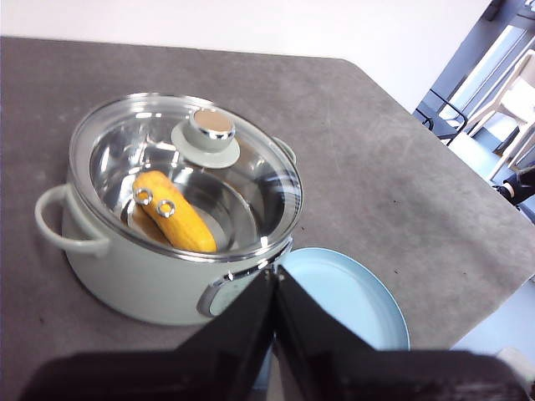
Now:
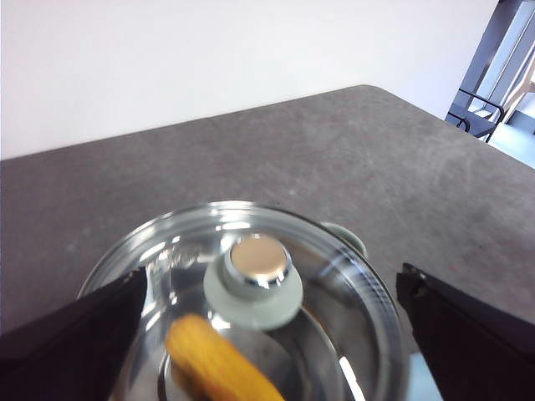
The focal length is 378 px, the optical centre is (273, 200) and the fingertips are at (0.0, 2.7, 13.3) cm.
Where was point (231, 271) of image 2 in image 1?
[192, 123]
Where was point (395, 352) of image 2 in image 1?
[292, 215]
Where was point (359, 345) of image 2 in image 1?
[270, 217]
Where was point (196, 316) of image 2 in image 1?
[160, 172]
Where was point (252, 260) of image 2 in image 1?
[208, 121]
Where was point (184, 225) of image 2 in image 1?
[165, 107]
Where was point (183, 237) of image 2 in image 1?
[163, 116]
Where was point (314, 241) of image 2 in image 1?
[256, 141]
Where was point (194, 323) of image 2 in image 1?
[157, 174]
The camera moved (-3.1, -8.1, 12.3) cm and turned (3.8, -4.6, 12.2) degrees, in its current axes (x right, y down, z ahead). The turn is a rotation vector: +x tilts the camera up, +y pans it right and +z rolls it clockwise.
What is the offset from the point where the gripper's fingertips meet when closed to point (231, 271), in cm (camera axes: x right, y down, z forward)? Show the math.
Match in image 1: (192, 123)
Lens distortion: small
Without the rotation = (192, 123) rotated by (-3.8, 4.6, -12.2) degrees = (212, 165)
Parallax in y = 165 − 271 = -106 px
Pixels from centre = 165 − 200 = -35 px
Depth = (focal length × move down − pixels from centre × move ahead) ÷ parallax = (378 × (-8.1) − (-35) × 12.3) ÷ (-106) = (-3061.8 − (-430.5)) ÷ (-106) = -2631.3 ÷ (-106) = 24.8 cm
Right of the camera = (x − centre x) × depth ÷ focal length = (231 − 273) × 24.8 ÷ 378 = -2.8 cm
Down from the camera = (y − centre y) × depth ÷ focal length = (271 − 200) × 24.8 ÷ 378 = 4.7 cm
From the fingertips = (right, down, depth) − fingertips = (-2.8, 4.7, 24.8) − (0.0, 2.7, 13.3) = (-2.8, 2.0, 11.5) cm
Is that point where the fingertips would close? no
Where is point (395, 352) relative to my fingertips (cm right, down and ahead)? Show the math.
Match in image 1: (292, 215)
Lens distortion: small
Without the rotation = (292, 215) rotated by (-3.8, 4.6, -12.2) degrees = (328, 233)
Parallax in y = 233 − 352 = -119 px
Pixels from centre = 233 − 200 = 33 px
Depth = (focal length × move down − pixels from centre × move ahead) ÷ parallax = (378 × (-8.1) − 33 × 12.3) ÷ (-119) = (-3061.8 − 405.9) ÷ (-119) = -3467.7 ÷ (-119) = 29.1 cm
Right of the camera ≈ 9.3 cm
Down from the camera ≈ 11.6 cm
From the fingertips = (right, down, depth) − fingertips = (9.3, 11.6, 29.1) − (0.0, 2.7, 13.3) = (9.3, 8.9, 15.8) cm
Is that point where the fingertips would close? no
